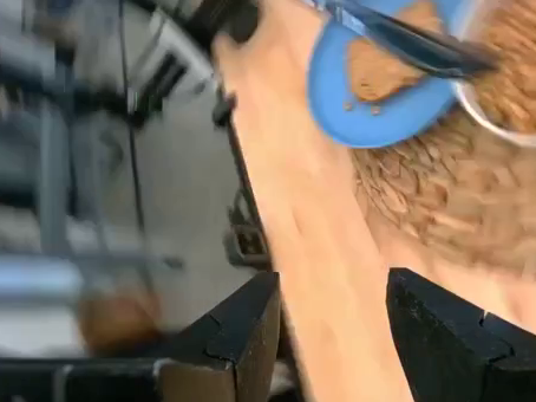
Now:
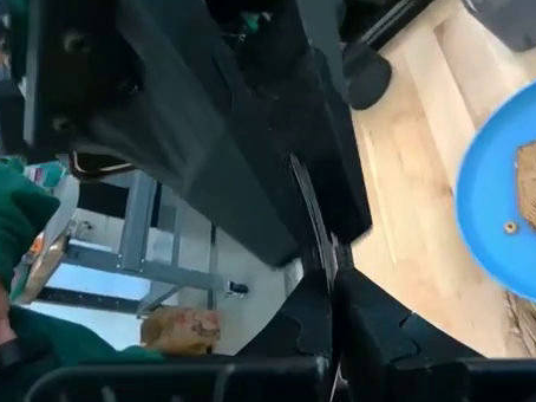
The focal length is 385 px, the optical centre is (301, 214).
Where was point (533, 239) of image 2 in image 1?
[361, 110]
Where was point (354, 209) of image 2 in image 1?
moved
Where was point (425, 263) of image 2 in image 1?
[298, 154]
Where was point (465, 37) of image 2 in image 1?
out of view
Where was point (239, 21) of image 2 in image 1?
out of view
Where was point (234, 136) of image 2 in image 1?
moved
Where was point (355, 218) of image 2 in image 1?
moved
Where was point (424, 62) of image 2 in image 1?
out of view
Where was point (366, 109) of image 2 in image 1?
[245, 42]
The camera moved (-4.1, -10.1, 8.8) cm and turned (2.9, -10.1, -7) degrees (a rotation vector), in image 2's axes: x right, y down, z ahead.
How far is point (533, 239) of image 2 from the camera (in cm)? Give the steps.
In image 1: (361, 110)
Lens distortion: small
Without the rotation = (361, 110) rotated by (-2.9, 10.1, 7) degrees = (444, 139)
Parallax in y = 139 − 239 = -100 px
Pixels from centre = 139 − 214 = -75 px
Depth = (focal length × move down − pixels from centre × move ahead) ÷ parallax = (385 × (-10.1) − (-75) × 8.8) ÷ (-100) = (-3888.5 − (-660)) ÷ (-100) = -3228.5 ÷ (-100) = 32.3 cm
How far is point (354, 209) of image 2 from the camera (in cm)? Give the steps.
In image 1: it moved, so can't triangulate
Depth by eye ≈ 10.7 cm
